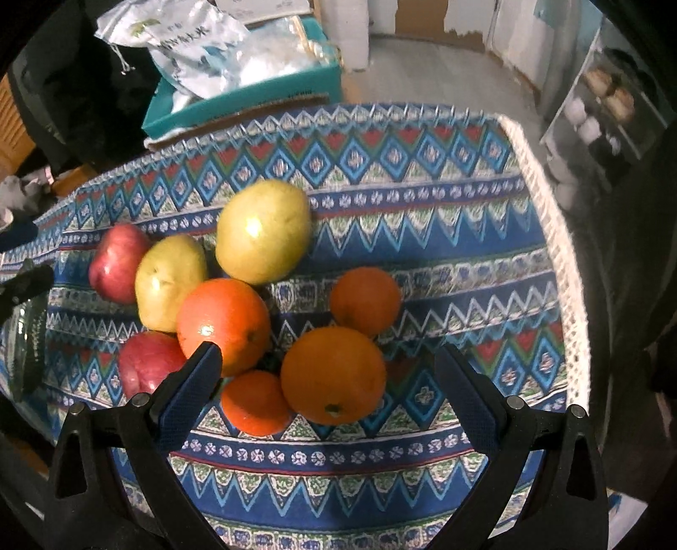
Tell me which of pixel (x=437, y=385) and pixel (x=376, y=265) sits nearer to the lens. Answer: Pixel (x=437, y=385)
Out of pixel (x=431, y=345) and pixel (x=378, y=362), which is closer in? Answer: Pixel (x=378, y=362)
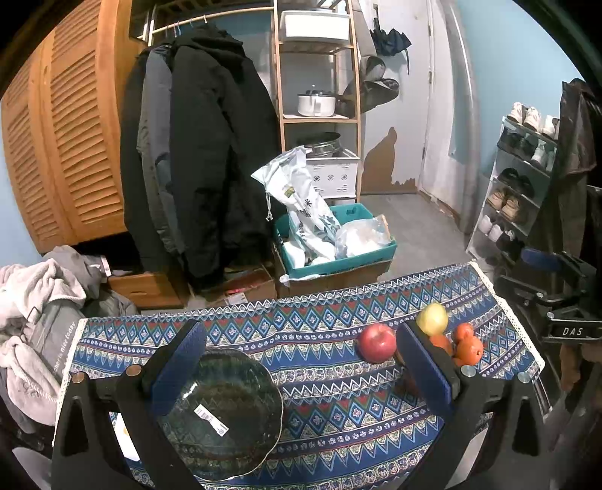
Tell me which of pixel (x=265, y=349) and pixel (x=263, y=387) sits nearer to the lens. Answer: Pixel (x=263, y=387)
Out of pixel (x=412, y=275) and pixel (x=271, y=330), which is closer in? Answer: Pixel (x=271, y=330)
